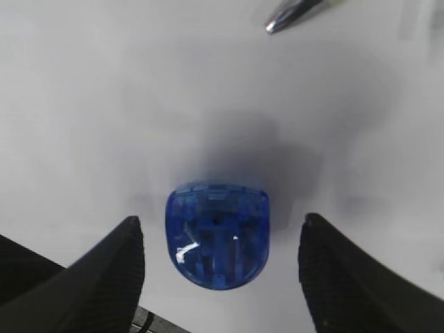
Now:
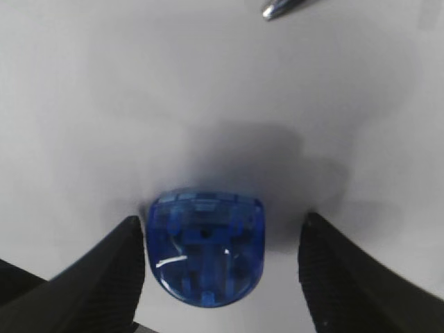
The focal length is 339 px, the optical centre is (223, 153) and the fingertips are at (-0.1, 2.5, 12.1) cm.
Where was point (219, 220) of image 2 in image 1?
[229, 208]
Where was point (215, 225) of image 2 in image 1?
[225, 212]
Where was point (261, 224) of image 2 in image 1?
[267, 212]
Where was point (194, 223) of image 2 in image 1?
[207, 210]
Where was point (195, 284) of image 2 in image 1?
[207, 268]
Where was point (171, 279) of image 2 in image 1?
[186, 263]
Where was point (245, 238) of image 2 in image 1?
[252, 225]
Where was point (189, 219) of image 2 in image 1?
[202, 207]
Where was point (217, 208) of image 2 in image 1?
[227, 197]
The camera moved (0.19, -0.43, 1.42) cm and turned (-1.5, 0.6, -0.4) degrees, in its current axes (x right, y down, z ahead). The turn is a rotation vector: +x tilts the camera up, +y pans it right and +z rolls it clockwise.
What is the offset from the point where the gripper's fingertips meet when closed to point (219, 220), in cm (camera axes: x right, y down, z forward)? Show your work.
In image 1: (229, 208)
Lens distortion: small
Corrected for the turn = (229, 208) rotated by (1.5, -0.6, 0.4) degrees = (225, 199)
Shift in y = 199 - 220 = -21 px
Pixels from centre = 199 - 153 = 46 px
Depth = (focal length * move down - pixels from centre * move ahead) / shift = (339 * (-0.43) - 46 * 1.42) / (-21) = (-145.77 - 65.32) / (-21) = -211.09 / (-21) = 10.1 cm
Right of the camera = (x - centre x) * depth / focal length = (219 - 223) * 10.1 / 339 = -0.1 cm
Down from the camera = (y - centre y) * depth / focal length = (220 - 153) * 10.1 / 339 = 2.0 cm
Offset = (right, down, depth) - fingertips = (-0.1, 2.0, 10.1) - (-0.1, 2.5, 12.1) = (0.0, -0.5, -2.0) cm
If I closed now, would that point be between the fingertips? maybe
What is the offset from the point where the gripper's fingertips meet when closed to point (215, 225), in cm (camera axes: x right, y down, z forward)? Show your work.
In image 1: (225, 212)
Lens distortion: small
Corrected for the turn = (225, 212) rotated by (1.5, -0.6, 0.4) degrees = (221, 203)
Shift in y = 203 - 225 = -22 px
Pixels from centre = 203 - 153 = 50 px
Depth = (focal length * move down - pixels from centre * move ahead) / shift = (339 * (-0.43) - 50 * 1.42) / (-22) = (-145.77 - 71) / (-22) = -216.77 / (-22) = 9.9 cm
Right of the camera = (x - centre x) * depth / focal length = (215 - 223) * 9.9 / 339 = -0.2 cm
Down from the camera = (y - centre y) * depth / focal length = (225 - 153) * 9.9 / 339 = 2.1 cm
Offset = (right, down, depth) - fingertips = (-0.2, 2.1, 9.9) - (-0.1, 2.5, 12.1) = (-0.1, -0.4, -2.2) cm
If I closed now, would that point be between the fingertips? maybe
